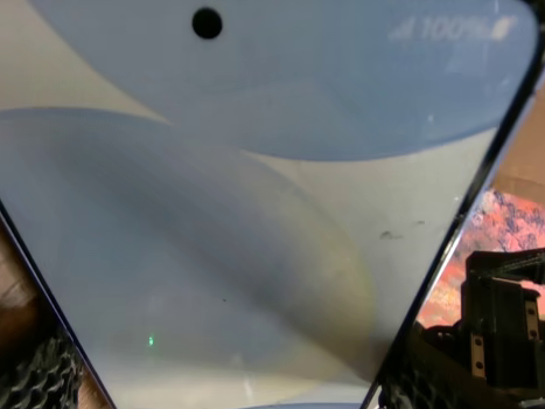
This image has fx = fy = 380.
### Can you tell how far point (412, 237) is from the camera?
About 6.5 centimetres.

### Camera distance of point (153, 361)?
Roughly 8.5 centimetres from the viewpoint.

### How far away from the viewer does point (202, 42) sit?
Roughly 4.5 centimetres from the viewpoint.

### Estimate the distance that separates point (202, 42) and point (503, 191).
That's roughly 99.6 centimetres.

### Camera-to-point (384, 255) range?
That's 6.7 centimetres.

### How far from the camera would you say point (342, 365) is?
It's about 8.5 centimetres away.

